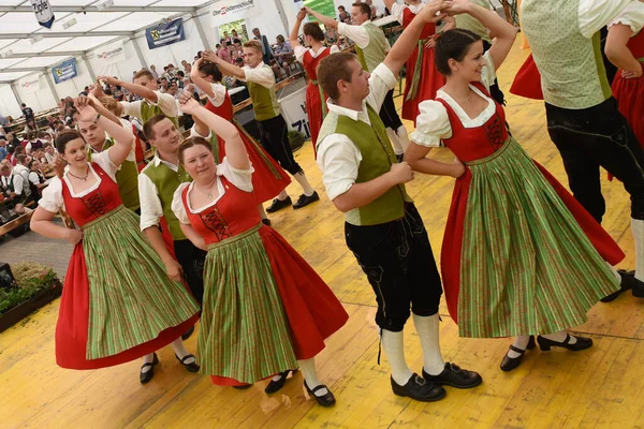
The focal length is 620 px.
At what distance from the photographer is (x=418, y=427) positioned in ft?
7.23

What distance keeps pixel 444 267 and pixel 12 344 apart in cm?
351

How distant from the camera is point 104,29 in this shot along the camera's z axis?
1695 cm

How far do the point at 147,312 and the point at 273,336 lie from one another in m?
0.75

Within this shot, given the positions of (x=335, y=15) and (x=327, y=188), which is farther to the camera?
(x=335, y=15)

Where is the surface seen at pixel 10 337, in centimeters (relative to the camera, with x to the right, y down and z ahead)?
(-231, 91, 460)

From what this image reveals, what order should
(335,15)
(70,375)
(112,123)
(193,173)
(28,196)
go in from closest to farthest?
(193,173) < (112,123) < (70,375) < (28,196) < (335,15)

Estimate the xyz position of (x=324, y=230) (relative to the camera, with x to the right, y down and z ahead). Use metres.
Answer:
(0.02, 0.11, 4.42)

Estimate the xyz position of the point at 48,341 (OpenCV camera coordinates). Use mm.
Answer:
(-1896, 883, 4309)

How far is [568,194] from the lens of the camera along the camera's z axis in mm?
2211

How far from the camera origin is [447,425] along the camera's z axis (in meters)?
2.16

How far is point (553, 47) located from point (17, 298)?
439 centimetres

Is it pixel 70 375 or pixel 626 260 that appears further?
pixel 70 375

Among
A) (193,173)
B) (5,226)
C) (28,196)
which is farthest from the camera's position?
(28,196)

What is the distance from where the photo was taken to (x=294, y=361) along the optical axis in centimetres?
248

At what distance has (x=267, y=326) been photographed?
8.04 ft

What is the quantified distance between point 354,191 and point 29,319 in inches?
152

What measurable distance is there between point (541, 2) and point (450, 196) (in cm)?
204

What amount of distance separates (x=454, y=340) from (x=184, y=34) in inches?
586

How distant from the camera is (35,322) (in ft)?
15.6

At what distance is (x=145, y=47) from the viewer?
17.5m

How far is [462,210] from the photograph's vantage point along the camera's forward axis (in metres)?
2.17

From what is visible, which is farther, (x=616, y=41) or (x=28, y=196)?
(x=28, y=196)
